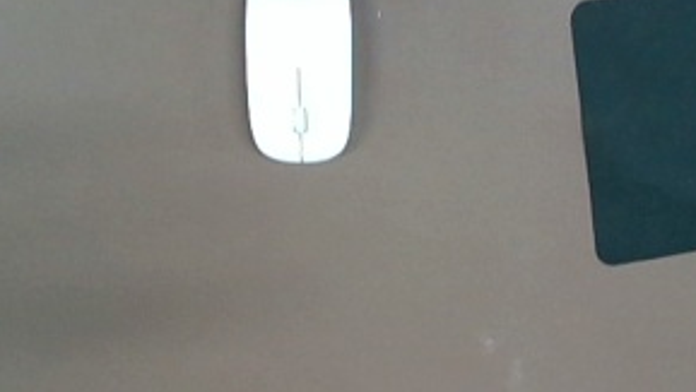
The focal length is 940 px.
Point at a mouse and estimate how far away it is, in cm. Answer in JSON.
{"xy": [302, 58], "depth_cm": 51.1}
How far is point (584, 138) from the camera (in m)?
0.551
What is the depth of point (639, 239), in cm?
57.1
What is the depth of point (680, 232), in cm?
57.2
